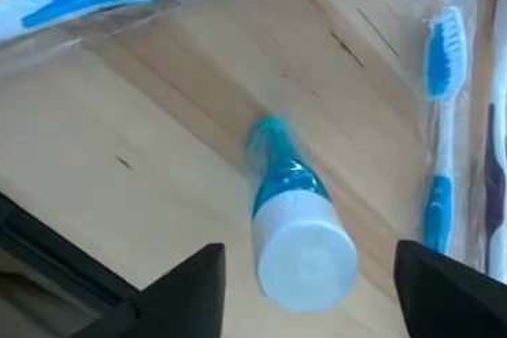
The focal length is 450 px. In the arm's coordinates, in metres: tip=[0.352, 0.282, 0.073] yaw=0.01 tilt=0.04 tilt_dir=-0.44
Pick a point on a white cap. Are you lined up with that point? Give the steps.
White cap: pixel (293, 226)
Spot straight below the gripper: (320, 264)
Error right in the image ≈ -0.007 m
Error up in the image ≈ 0.014 m
Image right, in the arm's axes = (cos(yaw), sin(yaw)) = (cos(0.01), sin(0.01)) = (1.000, 0.010)
Image up, in the arm's axes = (-sin(yaw), cos(yaw)) = (-0.010, 1.000)
Move = error right × image right + error up × image up = -0.007 × (1.000, 0.010) + 0.014 × (-0.010, 1.000) = (-0.007, 0.014) m
Goal = tip + move = (0.352, 0.282) + (-0.007, 0.014) = (0.345, 0.296) m
Distance to move = √((-0.007)² + 0.014²) = 0.016 m
Lined up (within 0.02 m)? 0.016 < 0.02, so yes
